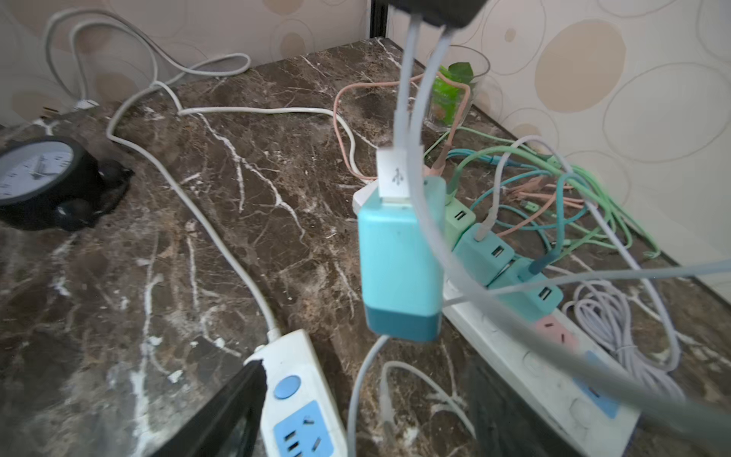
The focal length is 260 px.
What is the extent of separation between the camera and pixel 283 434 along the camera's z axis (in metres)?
0.180

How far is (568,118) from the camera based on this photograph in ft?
1.241

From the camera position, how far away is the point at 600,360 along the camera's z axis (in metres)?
0.218

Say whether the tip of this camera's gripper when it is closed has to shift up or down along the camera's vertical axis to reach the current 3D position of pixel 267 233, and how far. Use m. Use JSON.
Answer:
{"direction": "up", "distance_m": 0.044}

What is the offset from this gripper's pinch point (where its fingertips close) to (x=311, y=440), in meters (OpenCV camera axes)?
(-0.038, 0.089, 0.084)

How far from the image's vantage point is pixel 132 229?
0.292 m

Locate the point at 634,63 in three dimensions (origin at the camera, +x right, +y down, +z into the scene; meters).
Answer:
(0.322, -0.181, 0.303)

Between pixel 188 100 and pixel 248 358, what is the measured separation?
0.407 m

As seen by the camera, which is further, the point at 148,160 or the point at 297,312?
the point at 148,160

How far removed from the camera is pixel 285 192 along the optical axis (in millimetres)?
332

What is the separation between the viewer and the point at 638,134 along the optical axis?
1.061 ft

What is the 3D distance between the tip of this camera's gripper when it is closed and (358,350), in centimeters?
15.4

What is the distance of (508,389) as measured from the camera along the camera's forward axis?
0.248 ft

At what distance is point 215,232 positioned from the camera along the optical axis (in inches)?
11.65

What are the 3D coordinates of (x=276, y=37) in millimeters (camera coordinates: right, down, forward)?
(-186, -373, 538)

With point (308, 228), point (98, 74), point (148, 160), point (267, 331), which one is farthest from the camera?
point (98, 74)

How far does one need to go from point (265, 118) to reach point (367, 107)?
0.169 meters

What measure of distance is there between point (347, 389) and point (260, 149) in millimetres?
312

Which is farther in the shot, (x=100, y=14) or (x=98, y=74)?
(x=98, y=74)

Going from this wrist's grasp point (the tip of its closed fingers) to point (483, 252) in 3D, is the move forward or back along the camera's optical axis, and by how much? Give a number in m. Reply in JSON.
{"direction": "forward", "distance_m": 0.118}

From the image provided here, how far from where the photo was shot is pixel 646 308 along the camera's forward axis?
276 mm

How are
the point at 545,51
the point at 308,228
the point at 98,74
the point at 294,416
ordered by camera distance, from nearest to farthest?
the point at 294,416 → the point at 308,228 → the point at 545,51 → the point at 98,74

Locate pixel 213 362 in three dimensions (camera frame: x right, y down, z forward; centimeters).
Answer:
(-13.4, 11.2, 22.6)

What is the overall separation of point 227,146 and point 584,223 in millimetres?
499

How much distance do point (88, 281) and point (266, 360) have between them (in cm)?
21.6

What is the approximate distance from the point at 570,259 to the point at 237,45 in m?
0.659

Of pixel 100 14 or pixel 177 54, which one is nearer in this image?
pixel 100 14
